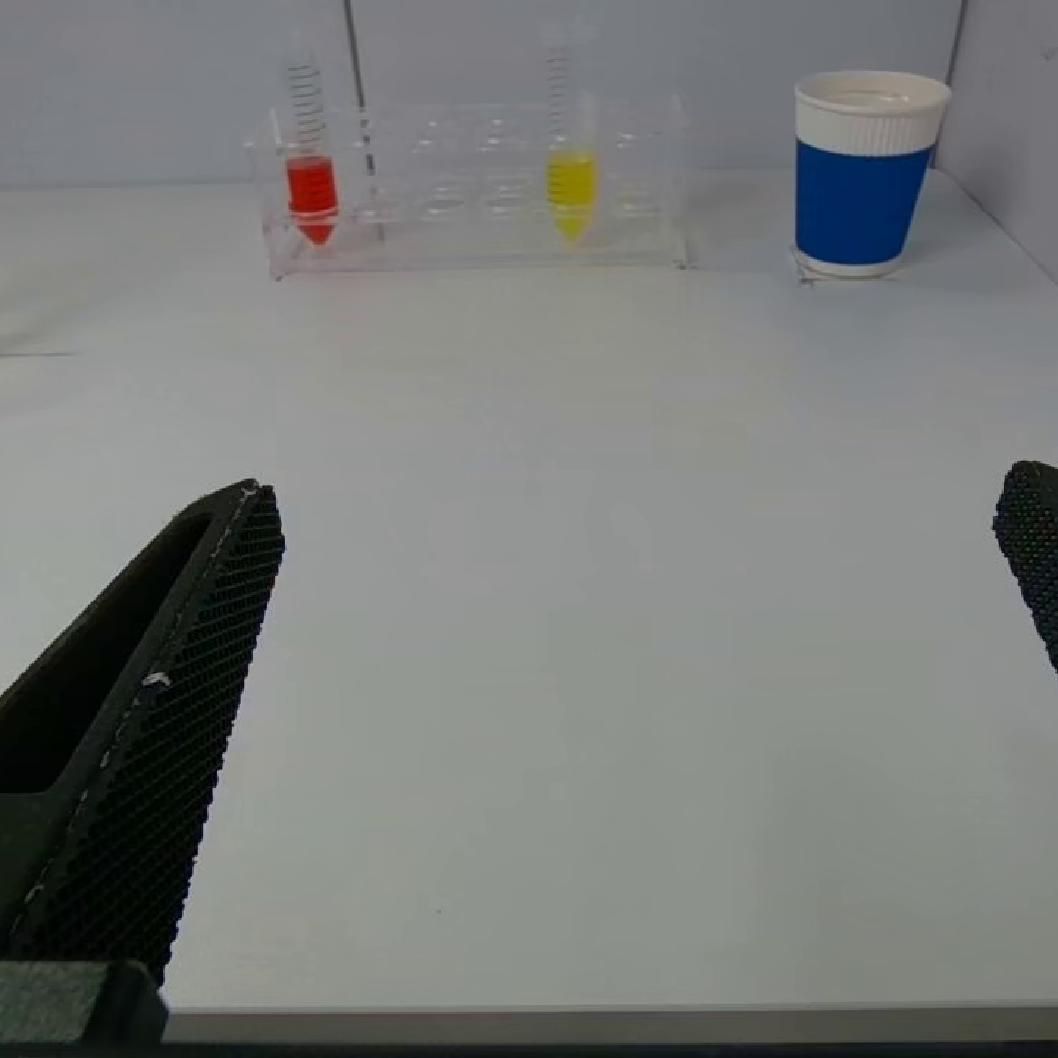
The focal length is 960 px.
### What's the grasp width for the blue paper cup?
~2.5 inches.

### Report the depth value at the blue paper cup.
~18.1 inches.

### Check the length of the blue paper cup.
~4.4 inches.

